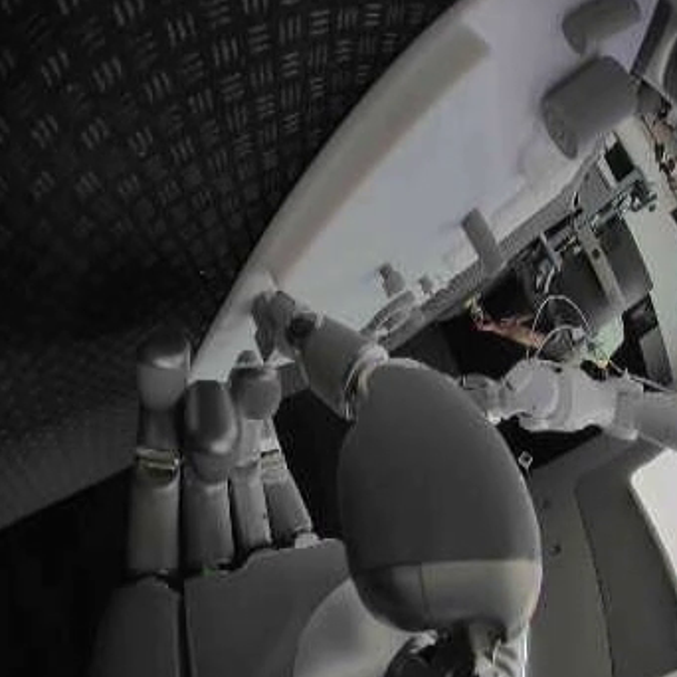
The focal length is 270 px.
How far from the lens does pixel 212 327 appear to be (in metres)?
0.134

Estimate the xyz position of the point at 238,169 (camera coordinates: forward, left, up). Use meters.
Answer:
(0.077, 0.031, 0.045)

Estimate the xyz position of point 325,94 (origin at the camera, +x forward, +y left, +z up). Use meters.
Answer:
(0.073, 0.003, 0.062)

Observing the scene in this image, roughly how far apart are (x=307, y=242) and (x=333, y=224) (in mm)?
11

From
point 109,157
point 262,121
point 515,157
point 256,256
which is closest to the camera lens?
point 109,157

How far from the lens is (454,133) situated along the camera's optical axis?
88mm

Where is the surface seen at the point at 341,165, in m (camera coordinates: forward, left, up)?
(0.088, -0.002, 0.049)

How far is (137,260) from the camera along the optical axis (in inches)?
2.95

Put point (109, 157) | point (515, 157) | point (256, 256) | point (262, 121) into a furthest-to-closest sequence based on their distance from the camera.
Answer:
point (515, 157)
point (256, 256)
point (262, 121)
point (109, 157)

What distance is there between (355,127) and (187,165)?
5.4cm

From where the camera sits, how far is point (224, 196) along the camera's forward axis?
82mm

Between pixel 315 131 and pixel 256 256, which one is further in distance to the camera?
pixel 256 256

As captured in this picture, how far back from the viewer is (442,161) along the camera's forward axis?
99mm

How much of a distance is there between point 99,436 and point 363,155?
20.8 centimetres

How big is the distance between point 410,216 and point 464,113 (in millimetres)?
49

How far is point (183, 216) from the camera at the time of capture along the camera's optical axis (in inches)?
3.01

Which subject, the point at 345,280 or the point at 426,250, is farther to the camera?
the point at 426,250

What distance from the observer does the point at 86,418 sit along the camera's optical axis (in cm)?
11.0

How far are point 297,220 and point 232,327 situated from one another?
0.069 meters

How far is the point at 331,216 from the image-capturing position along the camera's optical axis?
0.093 metres

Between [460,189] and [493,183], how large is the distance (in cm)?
4.8

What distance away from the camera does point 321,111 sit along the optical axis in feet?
0.254
